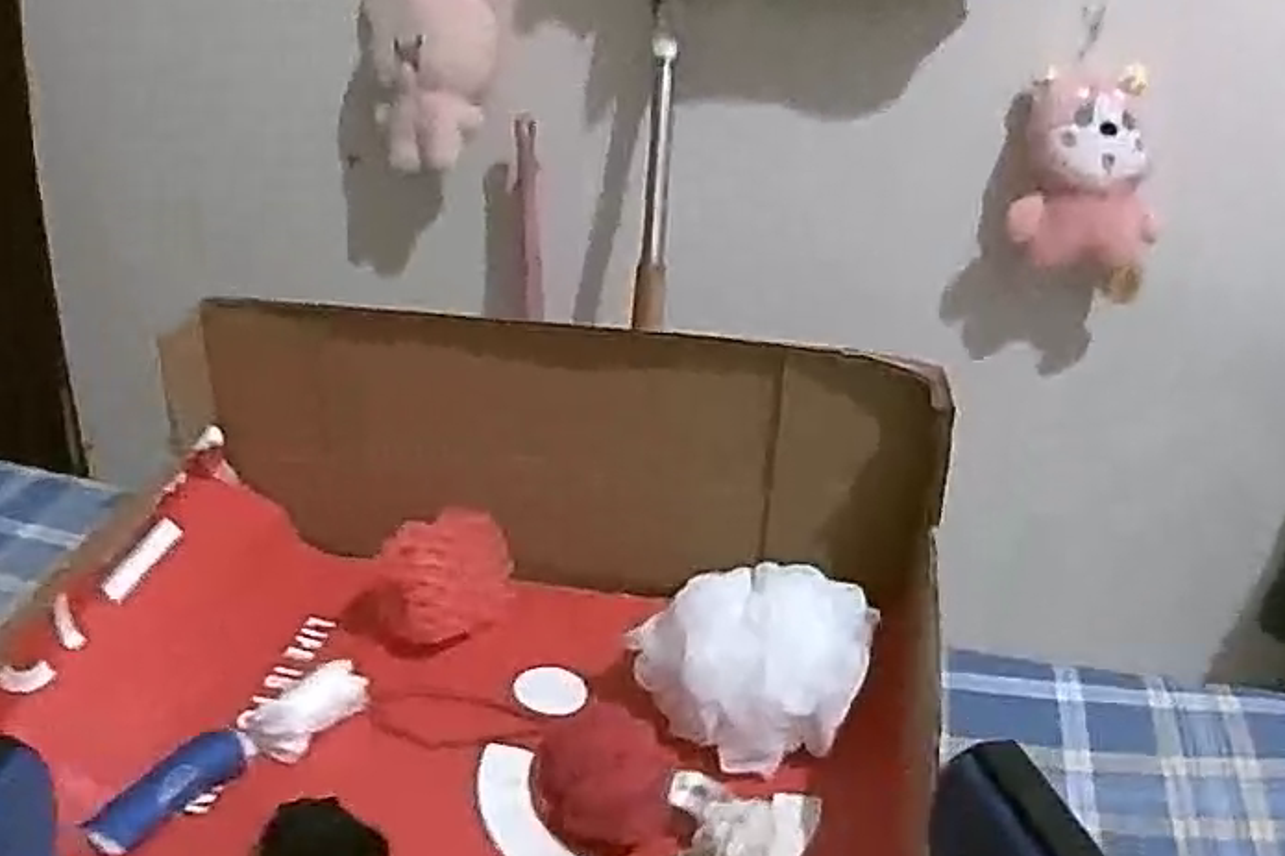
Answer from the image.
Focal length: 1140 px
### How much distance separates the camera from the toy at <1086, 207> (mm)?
1073mm

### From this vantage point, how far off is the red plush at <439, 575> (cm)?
49.4cm

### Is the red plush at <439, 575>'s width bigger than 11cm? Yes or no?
no

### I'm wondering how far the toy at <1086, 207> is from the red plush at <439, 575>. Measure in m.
0.924m

